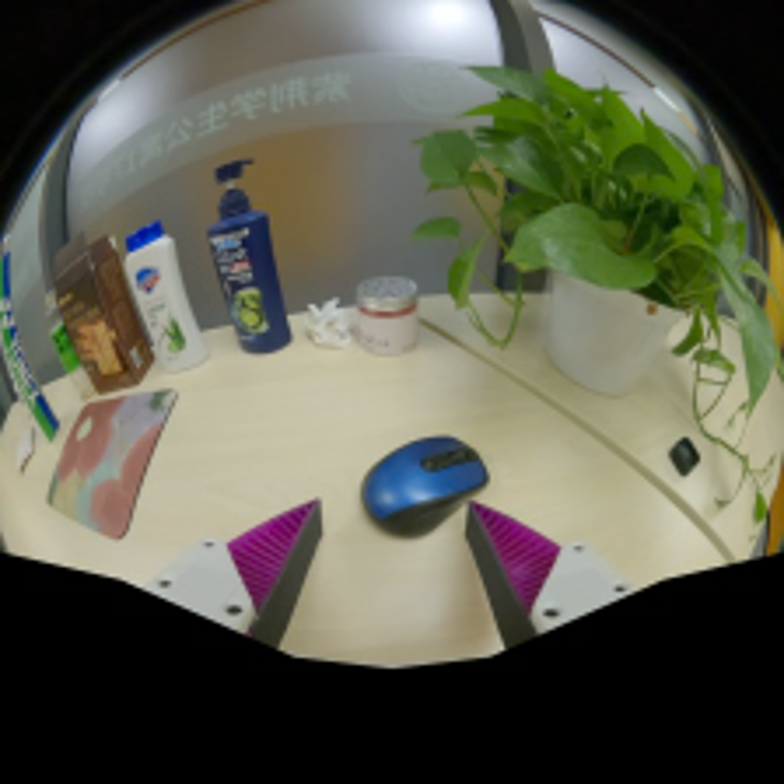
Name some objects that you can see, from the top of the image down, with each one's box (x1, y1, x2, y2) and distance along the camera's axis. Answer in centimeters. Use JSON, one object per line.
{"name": "dark blue pump bottle", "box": [206, 161, 290, 354], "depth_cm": 26.0}
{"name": "white bottle", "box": [126, 220, 210, 371], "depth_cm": 24.3}
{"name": "pink jar", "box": [357, 276, 420, 357], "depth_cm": 30.6}
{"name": "crumpled white tissue", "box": [304, 298, 354, 346], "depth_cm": 36.0}
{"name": "blue computer mouse", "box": [360, 438, 490, 536], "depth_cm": 18.7}

